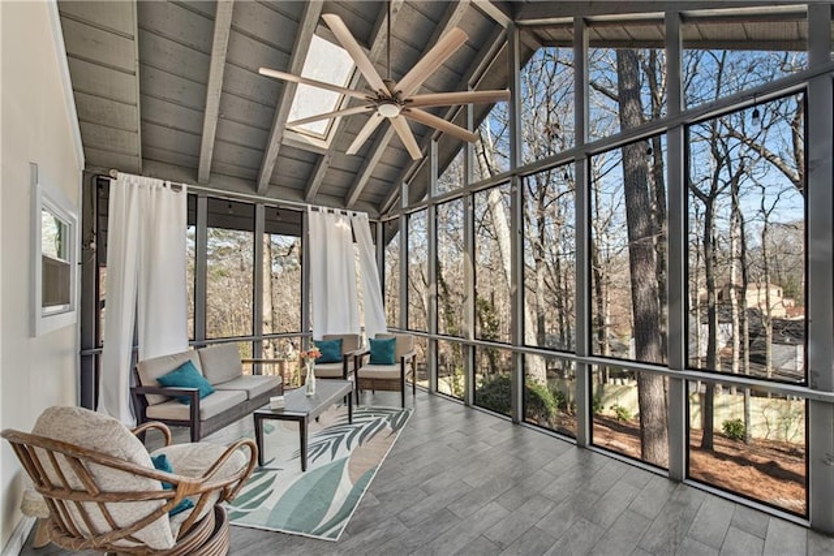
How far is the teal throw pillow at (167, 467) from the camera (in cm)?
202.0
